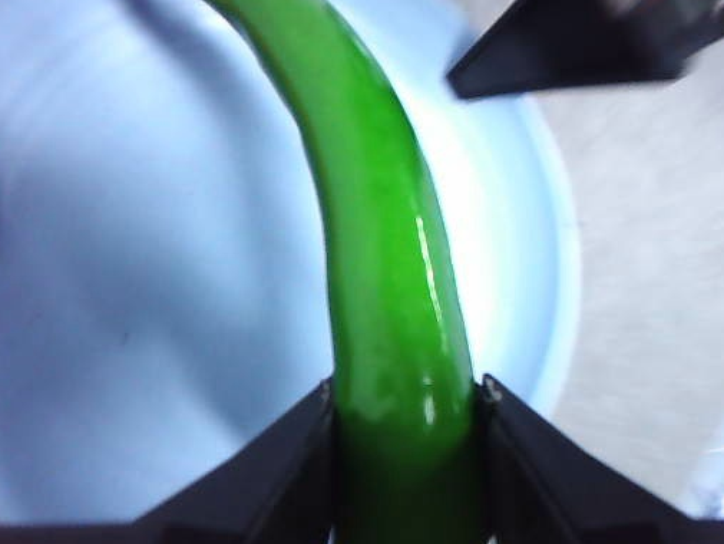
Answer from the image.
Camera-to-pepper at pixel 386,293 range?

11.4 cm

Camera-to-pixel 631,470 range?

30.8 cm

Camera-to-pixel 334,290 range?

12.0 cm

Camera-to-pixel 491,72 range?

21.6 cm

Camera-to-pixel 717,467 range?

31.9 cm

Camera-to-pixel 513,46 range?

20.8 cm

